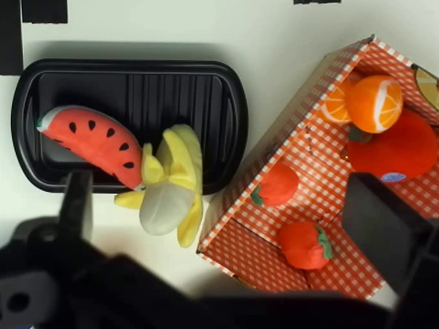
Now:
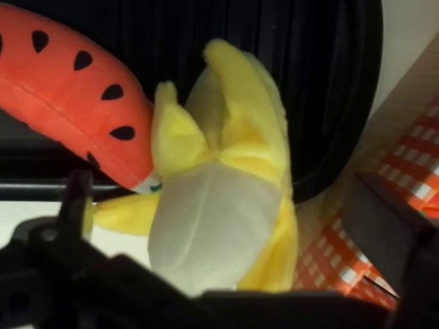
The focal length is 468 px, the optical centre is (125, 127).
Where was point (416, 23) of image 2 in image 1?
[271, 107]
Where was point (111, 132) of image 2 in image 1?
[123, 165]
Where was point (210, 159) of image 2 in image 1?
[165, 179]
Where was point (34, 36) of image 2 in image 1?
[89, 123]
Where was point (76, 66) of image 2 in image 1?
[108, 135]
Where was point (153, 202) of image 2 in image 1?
[142, 194]
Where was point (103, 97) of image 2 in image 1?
[120, 149]
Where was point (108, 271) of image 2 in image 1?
on the gripper
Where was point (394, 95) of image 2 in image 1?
[260, 143]
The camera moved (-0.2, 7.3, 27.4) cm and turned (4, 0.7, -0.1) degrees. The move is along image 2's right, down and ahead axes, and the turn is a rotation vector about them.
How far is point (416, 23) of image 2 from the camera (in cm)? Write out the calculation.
Same point in image 1: (271, 107)
Lens distortion: small
Corrected for the turn = (271, 107) rotated by (-4, -0.7, 0.1) degrees = (265, 140)
Parallax in x = 265 - 416 = -151 px
Pixels from centre = 265 - 125 = 140 px
Depth = (focal length * move right - pixels from centre * move ahead) / parallax = (468 * (-0.2) - 140 * 27.4) / (-151) = (-93.6 - 3836) / (-151) = -3929.6 / (-151) = 26.0 cm
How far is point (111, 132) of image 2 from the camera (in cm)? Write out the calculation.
Same point in image 1: (123, 165)
Lens distortion: small
Corrected for the turn = (123, 165) rotated by (-4, -0.7, 0.1) degrees = (117, 198)
Parallax in y = 198 - 132 = 66 px
Pixels from centre = 198 - 127 = 71 px
Depth = (focal length * move down - pixels from centre * move ahead) / parallax = (468 * 7.3 - 71 * 27.4) / 66 = (3416.4 - 1945.4) / 66 = 1471 / 66 = 22.3 cm
